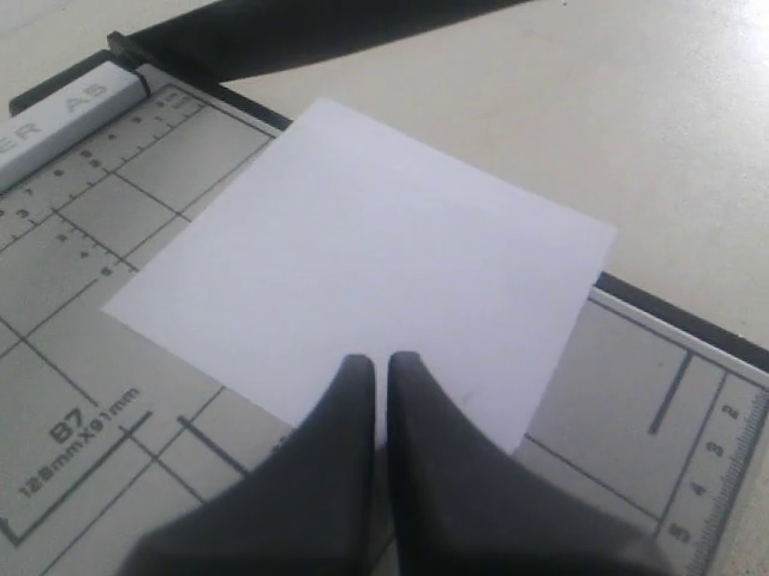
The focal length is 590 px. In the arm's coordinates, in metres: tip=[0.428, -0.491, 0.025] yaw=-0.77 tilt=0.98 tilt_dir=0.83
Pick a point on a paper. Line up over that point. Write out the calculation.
Paper: at (361, 240)
Going straight down, the gripper lands at: (391, 446)
Gap right in the image ≈ -0.009 m
Gap up in the image ≈ 0.064 m
Image right, in the arm's axes = (cos(yaw), sin(yaw)) = (cos(-0.77), sin(-0.77)) = (0.718, -0.696)
Image up, in the arm's axes = (-sin(yaw), cos(yaw)) = (0.696, 0.718)
Move = gap right × image right + gap up × image up = -0.009 × (0.718, -0.696) + 0.064 × (0.696, 0.718) = (0.038, 0.052) m
New position = tip + move = (0.428, -0.491) + (0.038, 0.052) = (0.466, -0.439) m
Length of the move = √(0.038² + 0.052²) = 0.064 m
Lined up to begin with (within 0.02 m)? 0.064 ≥ 0.02, so no
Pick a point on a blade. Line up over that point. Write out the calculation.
Blade: at (300, 30)
Going straight down, the gripper lands at: (391, 446)
Gap right in the image ≈ -0.025 m
Gap up in the image ≈ 0.104 m
Image right, in the arm's axes = (cos(yaw), sin(yaw)) = (cos(-0.77), sin(-0.77)) = (0.718, -0.696)
Image up, in the arm's axes = (-sin(yaw), cos(yaw)) = (0.696, 0.718)
Move = gap right × image right + gap up × image up = -0.025 × (0.718, -0.696) + 0.104 × (0.696, 0.718) = (0.054, 0.092) m
New position = tip + move = (0.428, -0.491) + (0.054, 0.092) = (0.482, -0.399) m
Length of the move = √(0.054² + 0.092²) = 0.107 m
Lined up to begin with (within 0.02 m)? 0.107 ≥ 0.02, so no
